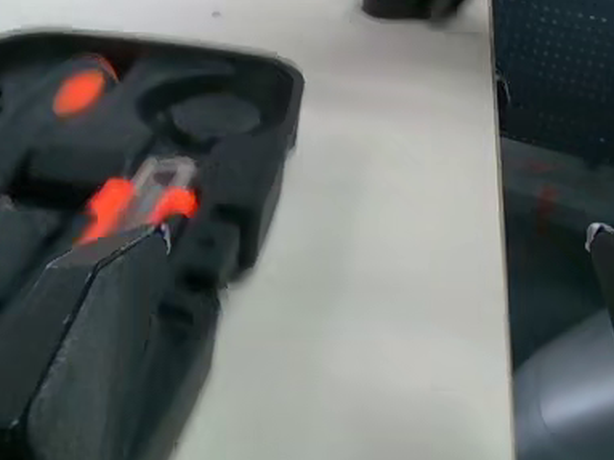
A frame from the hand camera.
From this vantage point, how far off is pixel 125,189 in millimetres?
187mm.

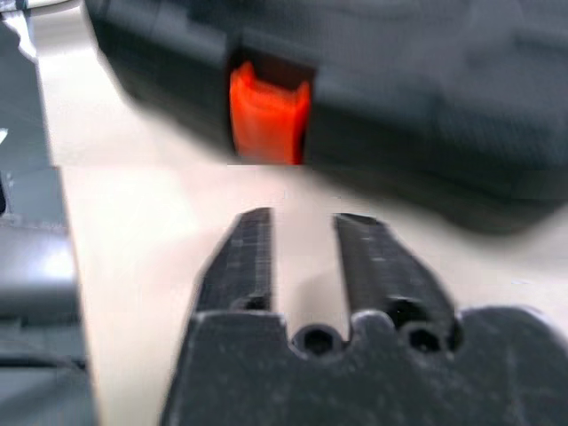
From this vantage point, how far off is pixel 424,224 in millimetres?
135mm.

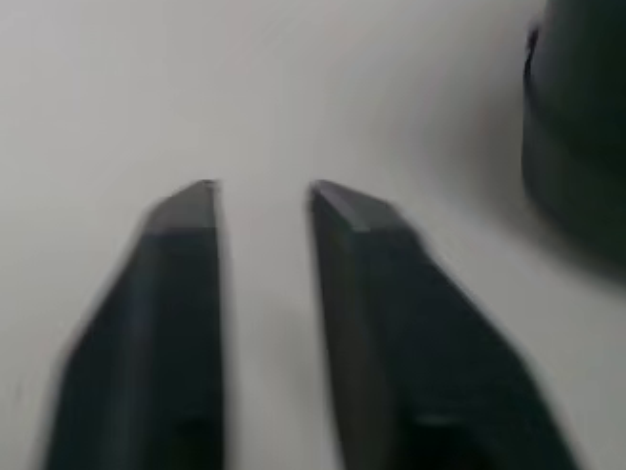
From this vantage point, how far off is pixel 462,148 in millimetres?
165mm.

